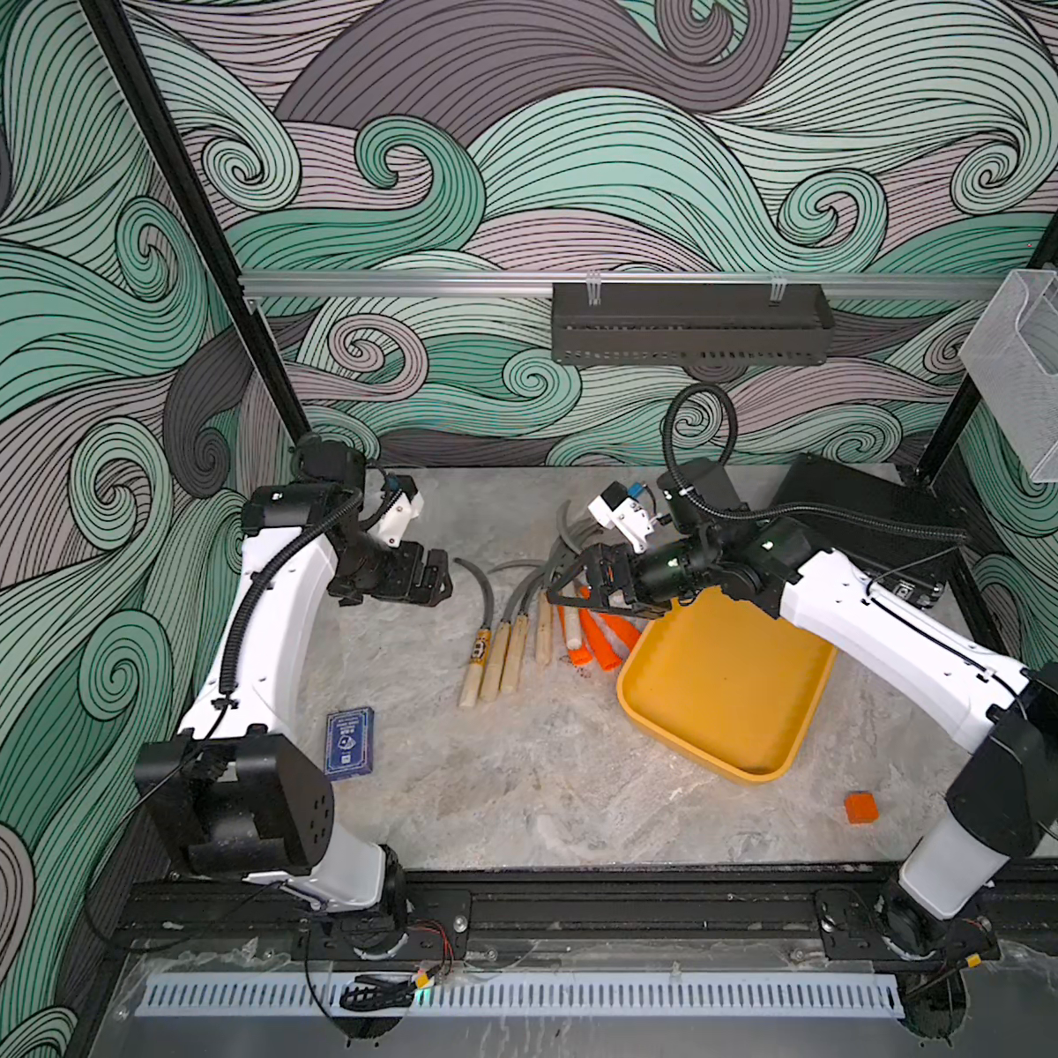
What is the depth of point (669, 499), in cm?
62.6
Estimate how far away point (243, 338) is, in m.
1.020
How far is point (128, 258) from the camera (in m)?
0.775
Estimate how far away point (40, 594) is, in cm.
65.5
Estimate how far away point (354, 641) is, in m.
1.000
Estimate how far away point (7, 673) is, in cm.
61.9
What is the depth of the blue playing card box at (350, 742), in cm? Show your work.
Physical size ≈ 9.4 cm
Edges: (350, 707), (350, 778)
Size in the image = 778 − 707 = 71 px
Focal length ≈ 640 px
Distance from the camera = focal length × physical size / size in the image = 640 × 9.4 / 71 = 84.7 cm
